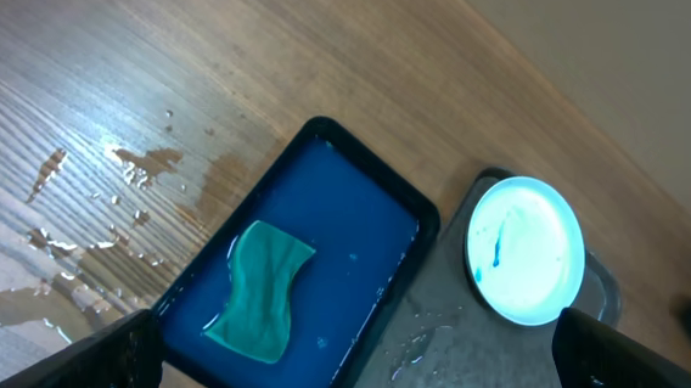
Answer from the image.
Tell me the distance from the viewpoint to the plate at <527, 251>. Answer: 51.8 cm
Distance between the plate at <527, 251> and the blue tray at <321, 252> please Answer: 28.6 cm
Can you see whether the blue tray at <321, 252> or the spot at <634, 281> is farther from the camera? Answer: The spot at <634, 281>
